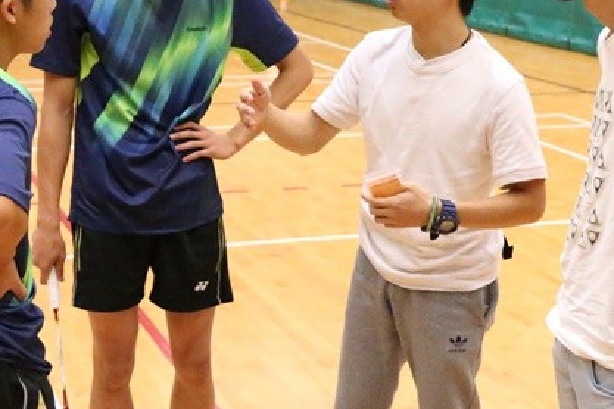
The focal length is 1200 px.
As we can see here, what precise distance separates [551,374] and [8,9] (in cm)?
279

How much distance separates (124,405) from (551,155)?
5384 millimetres

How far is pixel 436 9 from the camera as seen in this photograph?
2.48m

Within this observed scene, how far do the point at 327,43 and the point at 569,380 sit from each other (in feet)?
37.6

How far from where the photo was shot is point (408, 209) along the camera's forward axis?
7.40ft

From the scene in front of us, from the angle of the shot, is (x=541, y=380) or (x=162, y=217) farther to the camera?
(x=541, y=380)

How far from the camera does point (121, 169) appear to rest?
275 cm

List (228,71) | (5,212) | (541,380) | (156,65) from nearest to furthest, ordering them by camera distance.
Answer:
(5,212), (156,65), (541,380), (228,71)

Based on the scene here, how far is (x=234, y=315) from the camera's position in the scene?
4841 mm

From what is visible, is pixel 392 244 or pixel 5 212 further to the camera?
pixel 392 244

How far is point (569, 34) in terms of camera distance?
13.0 metres

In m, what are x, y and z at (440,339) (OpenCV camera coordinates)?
(0.28, 0.28, 2.53)

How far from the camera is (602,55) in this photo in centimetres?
204

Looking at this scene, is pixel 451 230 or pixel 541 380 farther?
pixel 541 380

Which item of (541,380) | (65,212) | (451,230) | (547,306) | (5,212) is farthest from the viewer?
(65,212)

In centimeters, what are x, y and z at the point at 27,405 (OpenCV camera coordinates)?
(-48, 34, 206)

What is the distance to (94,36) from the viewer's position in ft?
8.96

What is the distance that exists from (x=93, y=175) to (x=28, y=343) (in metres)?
0.75

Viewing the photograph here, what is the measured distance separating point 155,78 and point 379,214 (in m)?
0.75

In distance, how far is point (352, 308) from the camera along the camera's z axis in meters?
2.69

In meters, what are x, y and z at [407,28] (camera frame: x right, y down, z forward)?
(0.22, -0.39, 2.63)

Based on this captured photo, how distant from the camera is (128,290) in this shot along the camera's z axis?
9.32 ft

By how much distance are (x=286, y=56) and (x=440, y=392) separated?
0.91 metres
